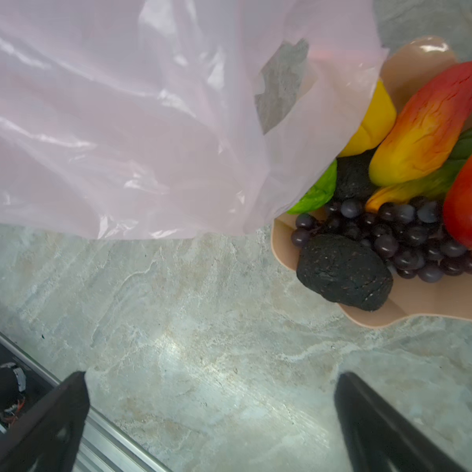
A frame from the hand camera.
Question: If a printed copy of the photo were rotated by 180 degrees once, where would the fruits be, left or right?
Answer: left

Question: As the camera sees it, are both 'the gripper isn't right of the fruits' and 'the fruits isn't left of the gripper' true?
Answer: yes

